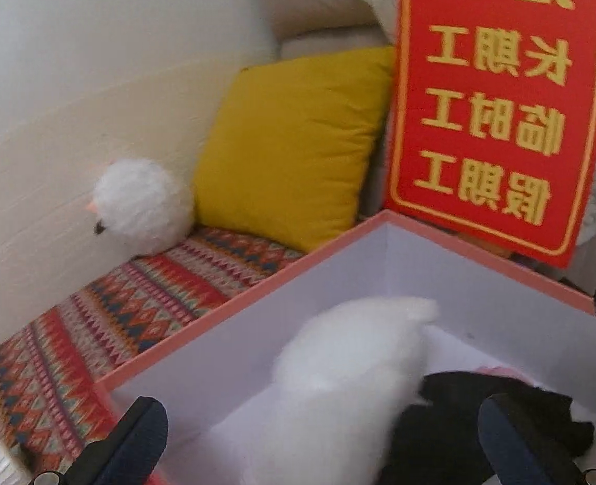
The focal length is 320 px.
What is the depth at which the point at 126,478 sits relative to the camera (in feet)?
0.212

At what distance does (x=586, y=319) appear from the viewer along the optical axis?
0.225m

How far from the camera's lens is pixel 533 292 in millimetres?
277

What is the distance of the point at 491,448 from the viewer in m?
0.073

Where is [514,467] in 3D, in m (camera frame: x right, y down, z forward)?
(0.061, 0.062, 0.059)

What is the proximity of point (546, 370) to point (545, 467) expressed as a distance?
1.099 ft

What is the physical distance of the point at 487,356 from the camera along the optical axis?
34.1 centimetres

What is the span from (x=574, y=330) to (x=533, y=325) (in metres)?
0.052

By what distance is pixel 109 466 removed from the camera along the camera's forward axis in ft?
0.197

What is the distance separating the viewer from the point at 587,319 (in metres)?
0.224

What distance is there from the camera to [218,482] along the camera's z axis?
253 mm

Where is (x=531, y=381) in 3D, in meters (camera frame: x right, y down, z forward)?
(0.286, 0.163, 0.292)

